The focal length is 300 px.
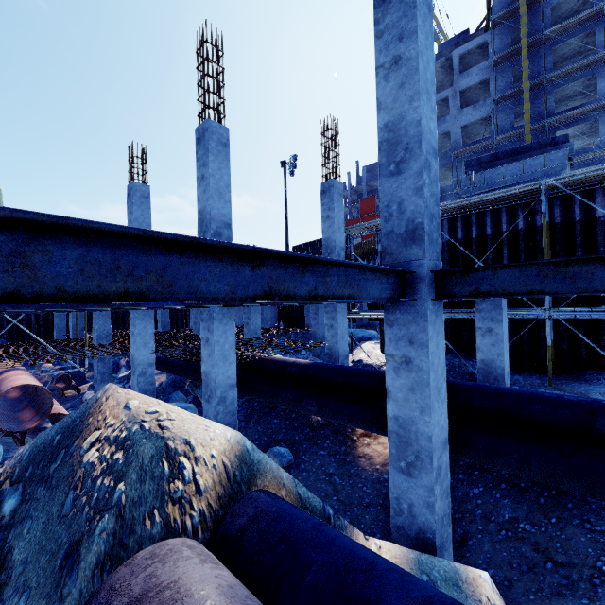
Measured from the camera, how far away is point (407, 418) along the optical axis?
4.00 meters

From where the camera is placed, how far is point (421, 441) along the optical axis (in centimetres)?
388

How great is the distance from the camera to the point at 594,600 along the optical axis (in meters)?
3.77

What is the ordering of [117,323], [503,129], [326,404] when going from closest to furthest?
[326,404] → [117,323] → [503,129]

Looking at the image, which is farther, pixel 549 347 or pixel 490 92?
pixel 490 92

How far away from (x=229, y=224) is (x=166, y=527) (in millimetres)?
6349

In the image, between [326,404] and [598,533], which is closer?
[598,533]

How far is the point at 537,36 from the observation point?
27812mm

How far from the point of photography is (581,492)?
4.41 meters

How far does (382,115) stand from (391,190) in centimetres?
107

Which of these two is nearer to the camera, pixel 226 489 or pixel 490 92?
pixel 226 489

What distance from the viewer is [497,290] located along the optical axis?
3531 millimetres

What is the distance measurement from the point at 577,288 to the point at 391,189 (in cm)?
234

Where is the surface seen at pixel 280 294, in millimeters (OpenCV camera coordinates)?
(-170, -62, 2316)

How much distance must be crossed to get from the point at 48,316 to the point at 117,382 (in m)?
12.7

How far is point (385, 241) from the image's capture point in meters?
4.18

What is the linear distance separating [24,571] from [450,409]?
621 centimetres

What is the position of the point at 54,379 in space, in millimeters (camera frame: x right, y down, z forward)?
(-12157, 3775, 14820)

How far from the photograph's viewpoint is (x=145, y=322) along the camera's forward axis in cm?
1077

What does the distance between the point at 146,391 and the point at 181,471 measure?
30.2 feet

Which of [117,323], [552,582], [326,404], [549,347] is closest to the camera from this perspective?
[552,582]

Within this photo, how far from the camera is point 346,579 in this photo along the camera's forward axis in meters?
1.98

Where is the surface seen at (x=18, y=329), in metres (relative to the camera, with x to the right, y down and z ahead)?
(-21.38, 2.03, 22.77)
